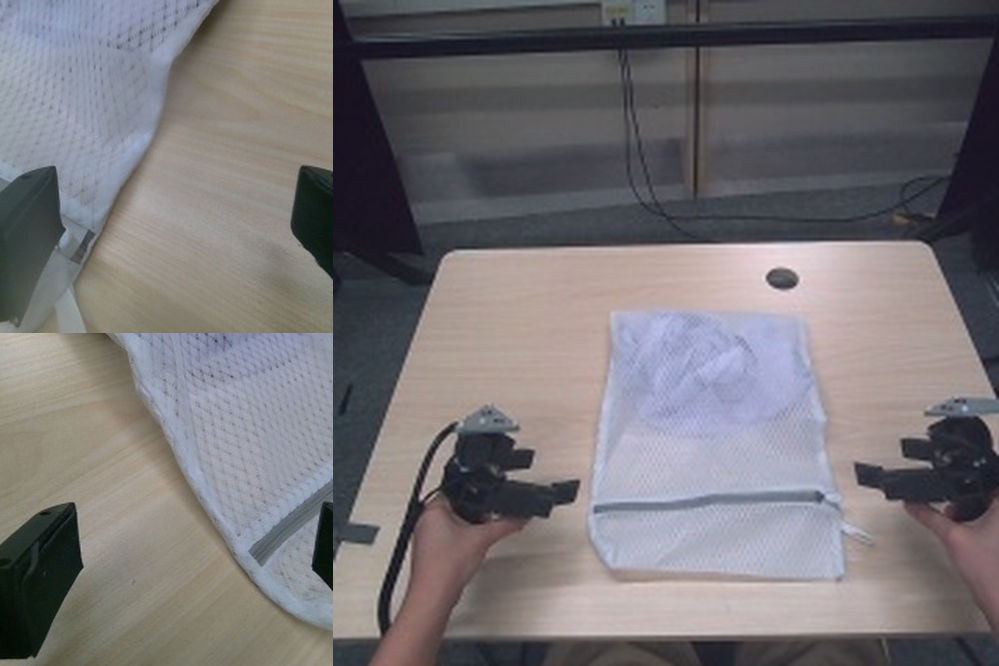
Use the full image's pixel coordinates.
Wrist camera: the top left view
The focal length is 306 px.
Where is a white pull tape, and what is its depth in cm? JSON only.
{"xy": [68, 308], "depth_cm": 14.7}
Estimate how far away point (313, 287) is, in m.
0.127
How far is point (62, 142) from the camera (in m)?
0.183
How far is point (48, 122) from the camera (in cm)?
19.3
